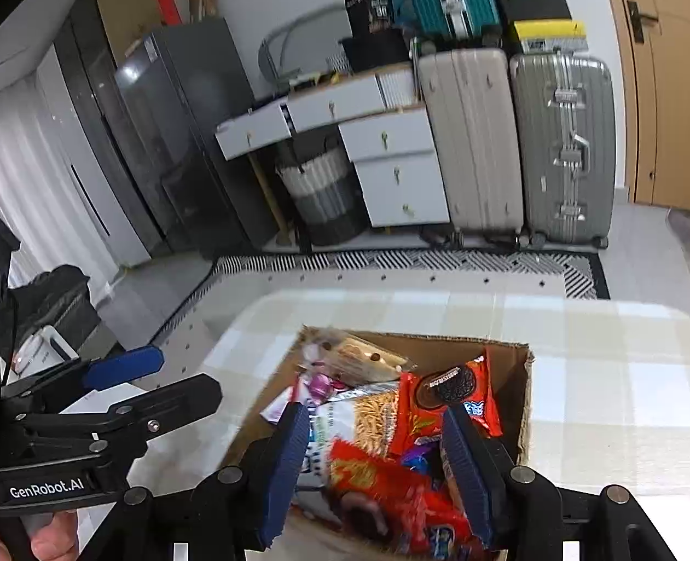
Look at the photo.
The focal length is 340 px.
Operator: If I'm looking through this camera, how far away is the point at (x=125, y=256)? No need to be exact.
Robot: around 3.01 m
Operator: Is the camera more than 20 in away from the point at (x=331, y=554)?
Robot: no
